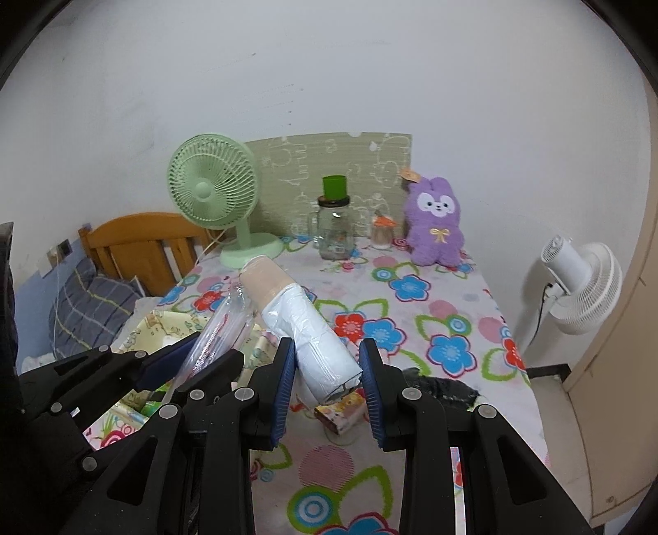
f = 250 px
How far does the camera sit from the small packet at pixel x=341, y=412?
25.1 centimeters
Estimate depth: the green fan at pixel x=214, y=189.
43.6 centimeters
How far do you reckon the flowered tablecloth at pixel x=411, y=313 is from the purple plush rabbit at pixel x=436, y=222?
22.7 centimeters
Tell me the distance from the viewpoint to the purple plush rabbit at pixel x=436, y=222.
50.8 centimeters
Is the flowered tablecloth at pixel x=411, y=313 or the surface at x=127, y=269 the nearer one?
the flowered tablecloth at pixel x=411, y=313
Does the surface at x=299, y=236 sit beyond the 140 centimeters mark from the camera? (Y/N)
N
